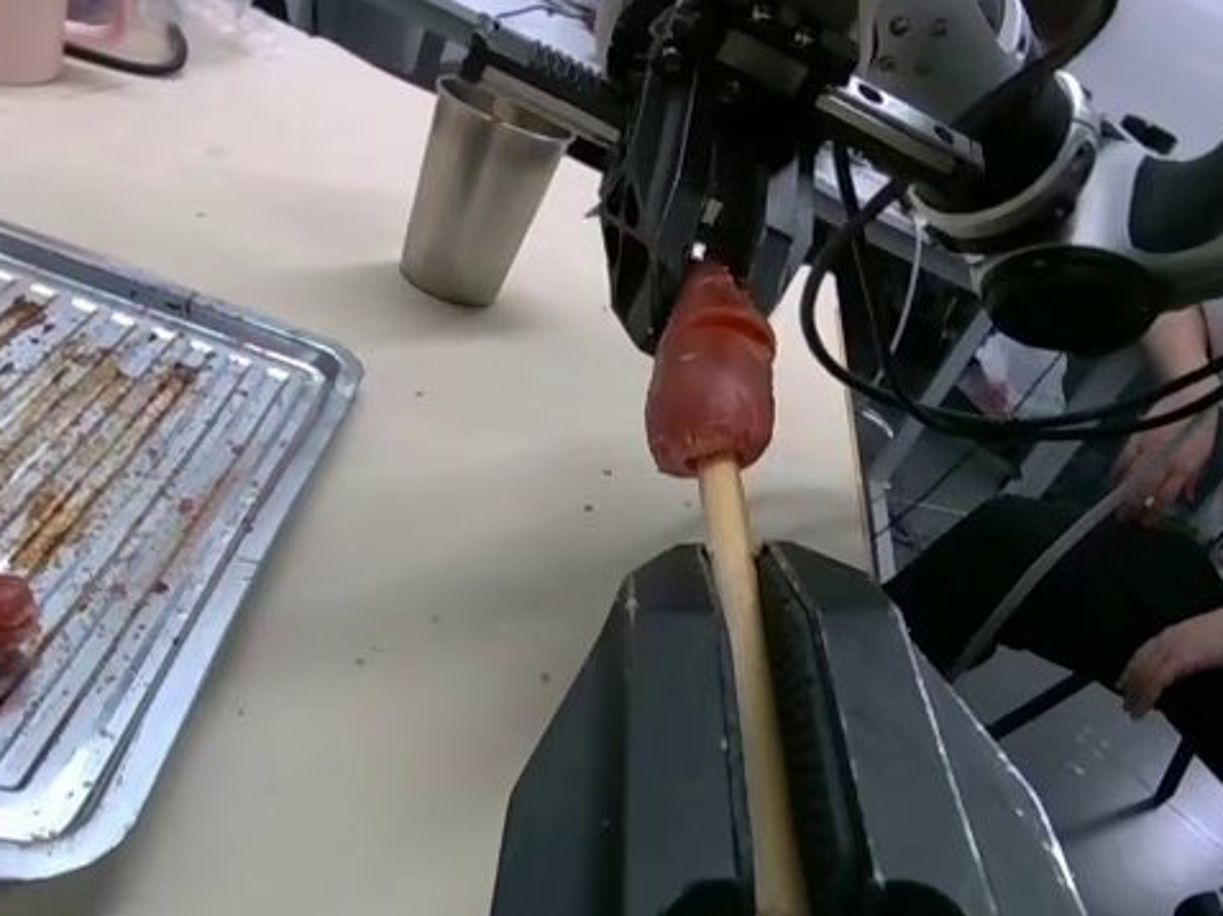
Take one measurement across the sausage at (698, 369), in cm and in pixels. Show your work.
Actual size ~ 1.6 cm
Edges: (654, 368), (774, 372)
Size in pixels = sqrt((774 - 654)**2 + (372 - 368)**2) = 120 px
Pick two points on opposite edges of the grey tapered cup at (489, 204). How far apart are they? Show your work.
Actual size ~ 4.9 cm
Edges: (421, 177), (530, 221)
Size in pixels = sqrt((530 - 421)**2 + (221 - 177)**2) = 118 px
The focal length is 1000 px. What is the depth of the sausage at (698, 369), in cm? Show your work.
Distance from the camera = focal length * actual size / size in pixels = 1000 * 1.6 / 120 = 13.3 cm
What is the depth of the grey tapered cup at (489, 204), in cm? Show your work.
Distance from the camera = focal length * actual size / size in pixels = 1000 * 4.9 / 118 = 41.5 cm
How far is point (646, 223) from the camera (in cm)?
18.5
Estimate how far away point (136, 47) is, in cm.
51.1
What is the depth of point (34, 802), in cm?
18.1
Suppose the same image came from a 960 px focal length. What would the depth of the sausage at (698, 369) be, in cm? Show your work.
Distance from the camera = focal length * actual size / size in pixels = 960 * 1.6 / 120 = 12.8 cm
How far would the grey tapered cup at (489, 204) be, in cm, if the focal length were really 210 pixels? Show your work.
Distance from the camera = focal length * actual size / size in pixels = 210 * 4.9 / 118 = 8.7 cm
